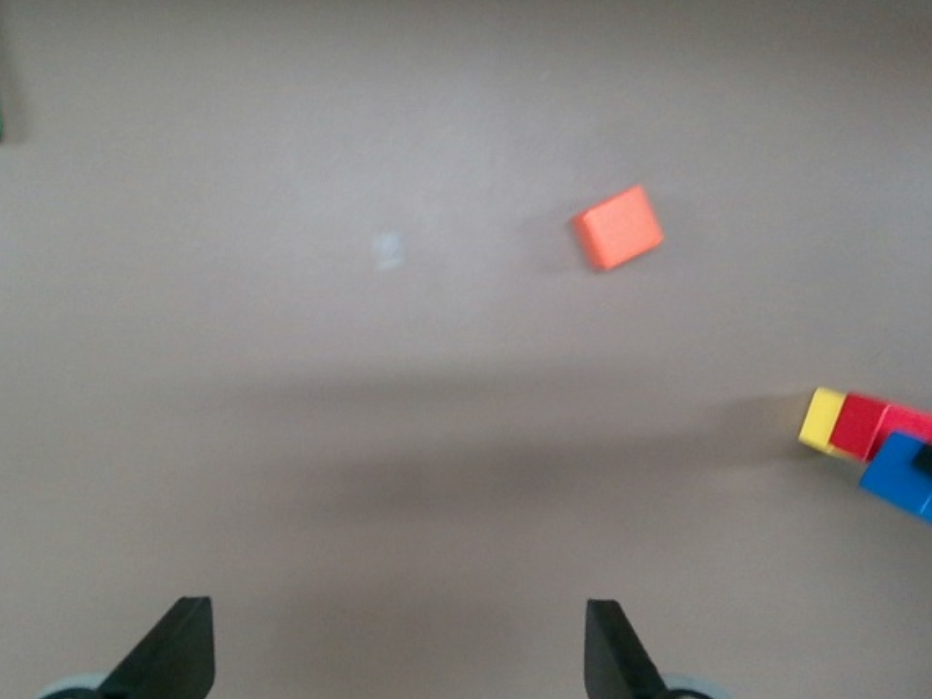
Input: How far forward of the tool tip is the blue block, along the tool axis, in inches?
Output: Approximately 10.8 inches.
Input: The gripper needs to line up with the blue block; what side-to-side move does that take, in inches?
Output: Right by 12.8 inches.
